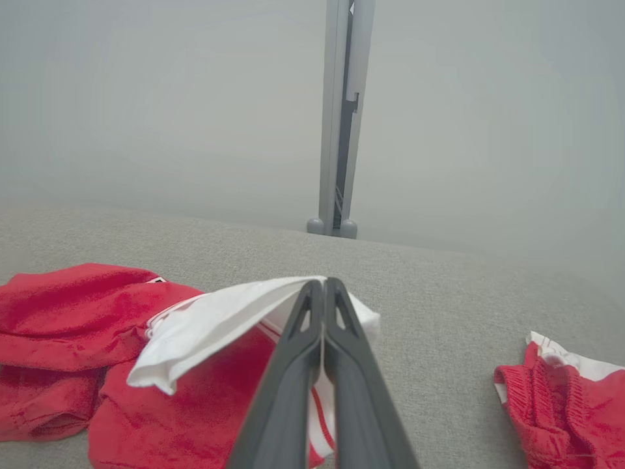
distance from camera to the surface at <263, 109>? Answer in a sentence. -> The distance from the camera to the surface at <263, 109> is 639 millimetres.
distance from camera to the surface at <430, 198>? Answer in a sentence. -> The distance from the camera to the surface at <430, 198> is 680 millimetres.
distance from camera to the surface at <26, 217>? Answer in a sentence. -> The distance from the camera to the surface at <26, 217> is 458 millimetres.
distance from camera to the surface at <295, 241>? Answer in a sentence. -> The distance from the camera to the surface at <295, 241> is 428 millimetres.
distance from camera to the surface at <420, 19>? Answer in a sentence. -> The distance from the camera to the surface at <420, 19> is 531 millimetres.
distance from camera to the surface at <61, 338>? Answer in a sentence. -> The distance from the camera to the surface at <61, 338> is 220 millimetres.
